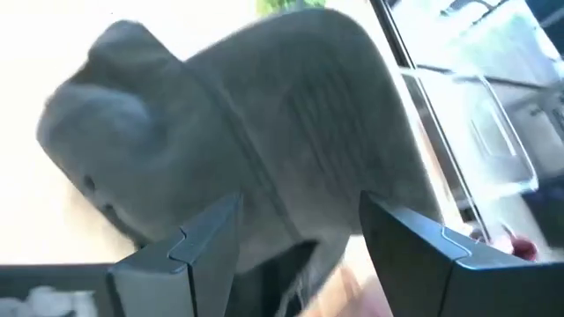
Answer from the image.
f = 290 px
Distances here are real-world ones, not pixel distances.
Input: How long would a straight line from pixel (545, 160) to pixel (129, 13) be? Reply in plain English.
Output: Approximately 267.4 centimeters.
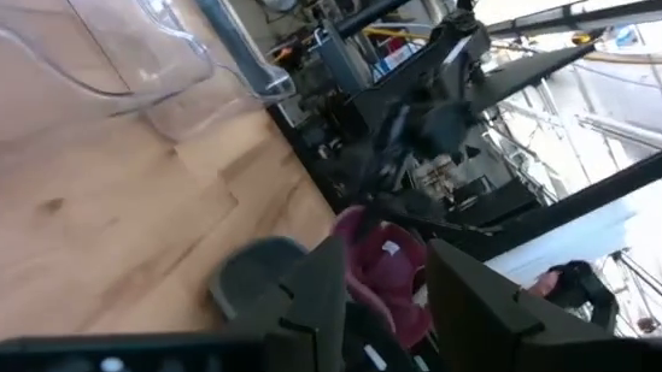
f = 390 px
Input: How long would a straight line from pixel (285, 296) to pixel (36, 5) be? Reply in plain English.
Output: Approximately 31.3 centimeters.
